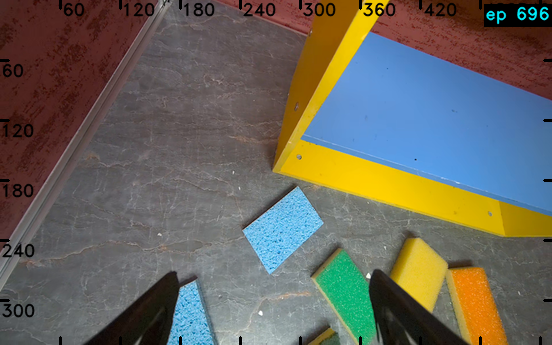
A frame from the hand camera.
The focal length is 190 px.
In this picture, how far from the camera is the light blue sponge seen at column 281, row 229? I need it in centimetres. 32.2
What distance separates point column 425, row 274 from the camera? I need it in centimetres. 33.2
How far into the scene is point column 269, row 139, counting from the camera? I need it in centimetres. 37.8
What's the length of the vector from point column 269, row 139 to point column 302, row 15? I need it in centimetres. 31.7
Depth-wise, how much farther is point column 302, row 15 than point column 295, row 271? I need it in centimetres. 14.9
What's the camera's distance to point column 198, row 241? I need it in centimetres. 30.4
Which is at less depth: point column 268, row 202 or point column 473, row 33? point column 268, row 202
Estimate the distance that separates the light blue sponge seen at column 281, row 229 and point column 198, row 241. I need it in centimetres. 13.3
